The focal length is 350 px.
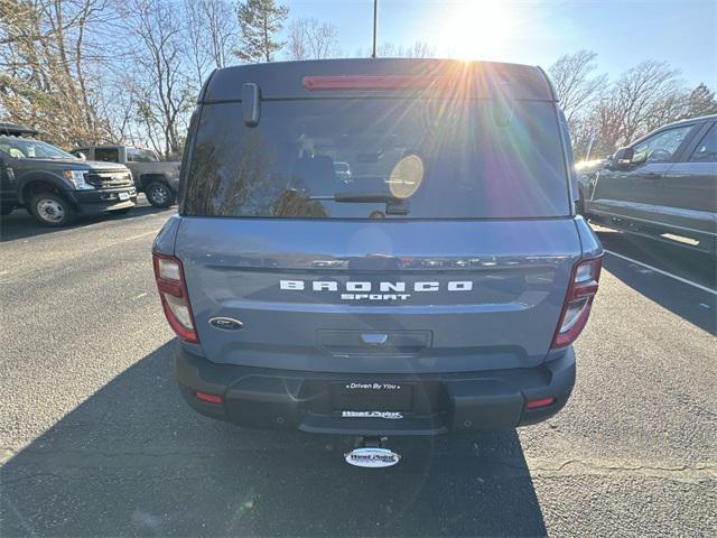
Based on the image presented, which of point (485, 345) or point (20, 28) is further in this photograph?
point (20, 28)

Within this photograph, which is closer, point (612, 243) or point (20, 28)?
point (612, 243)

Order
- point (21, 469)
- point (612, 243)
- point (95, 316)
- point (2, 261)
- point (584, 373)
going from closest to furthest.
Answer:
point (21, 469), point (584, 373), point (95, 316), point (2, 261), point (612, 243)

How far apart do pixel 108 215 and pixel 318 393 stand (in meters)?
10.9

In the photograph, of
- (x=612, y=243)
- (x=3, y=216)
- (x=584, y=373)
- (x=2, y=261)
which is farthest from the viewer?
(x=3, y=216)

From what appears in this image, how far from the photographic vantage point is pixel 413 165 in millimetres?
1593

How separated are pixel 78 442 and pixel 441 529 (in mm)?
2169

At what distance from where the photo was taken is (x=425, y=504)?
1.76m

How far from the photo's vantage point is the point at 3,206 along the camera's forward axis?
798 cm

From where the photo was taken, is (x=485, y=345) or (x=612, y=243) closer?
(x=485, y=345)

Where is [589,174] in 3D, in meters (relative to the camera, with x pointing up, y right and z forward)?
(1.93, 4.72, 7.14)

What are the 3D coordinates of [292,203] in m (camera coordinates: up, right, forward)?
(0.29, -0.29, 1.55)

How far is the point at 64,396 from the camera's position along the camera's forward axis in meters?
2.53

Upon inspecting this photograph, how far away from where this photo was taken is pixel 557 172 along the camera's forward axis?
1.58m

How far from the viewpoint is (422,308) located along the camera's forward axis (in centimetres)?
148

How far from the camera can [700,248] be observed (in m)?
4.61

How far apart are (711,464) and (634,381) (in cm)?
77

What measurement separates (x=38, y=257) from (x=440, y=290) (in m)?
7.10

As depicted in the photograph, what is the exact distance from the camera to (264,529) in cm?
164

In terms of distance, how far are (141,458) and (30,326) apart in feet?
8.40

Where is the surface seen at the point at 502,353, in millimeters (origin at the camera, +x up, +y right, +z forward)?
(-385, 655, 1590)

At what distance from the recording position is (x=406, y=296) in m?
1.47

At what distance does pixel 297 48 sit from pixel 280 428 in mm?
36634
